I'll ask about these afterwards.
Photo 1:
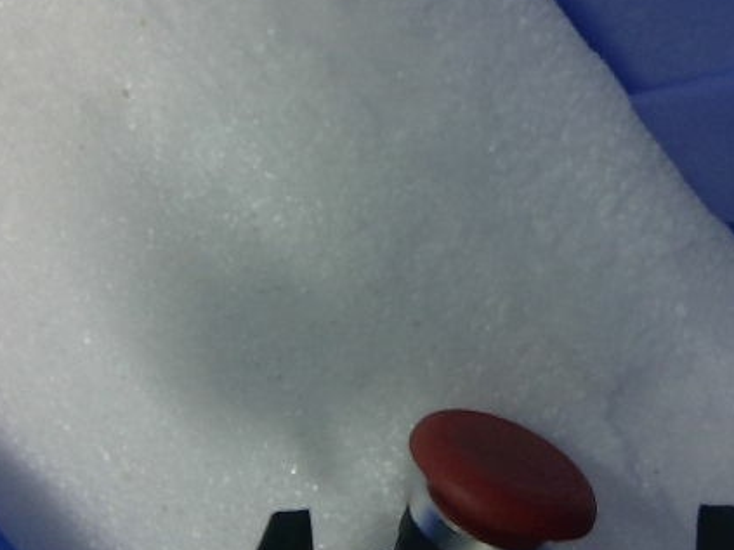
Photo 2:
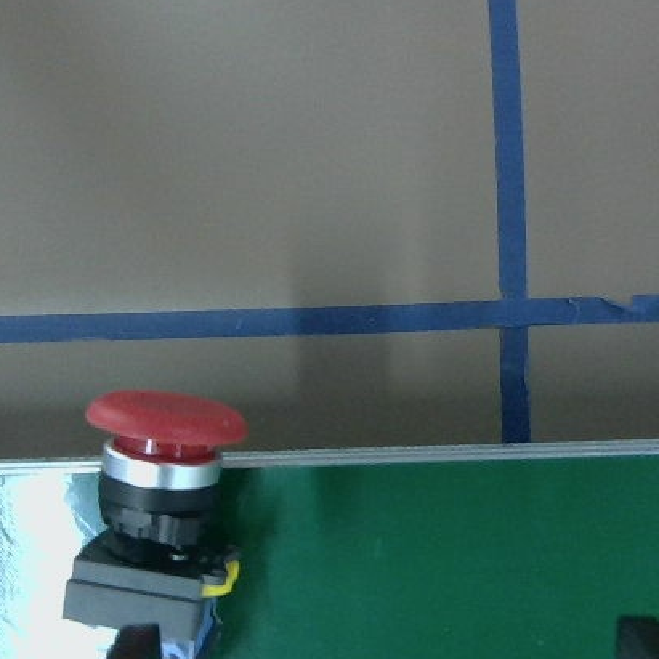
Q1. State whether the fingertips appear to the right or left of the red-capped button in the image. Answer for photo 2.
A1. Right

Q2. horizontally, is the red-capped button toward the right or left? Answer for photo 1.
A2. Right

